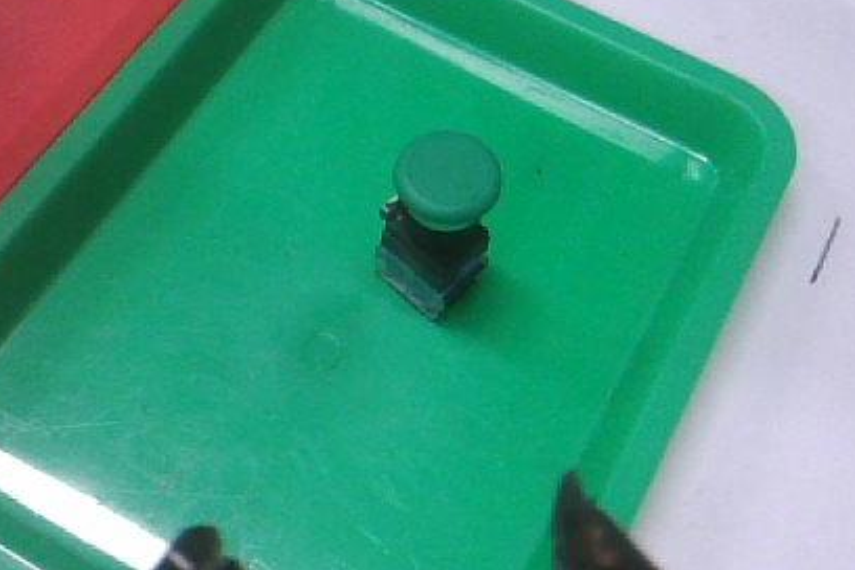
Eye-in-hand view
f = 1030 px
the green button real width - 36 mm
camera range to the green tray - 399 mm
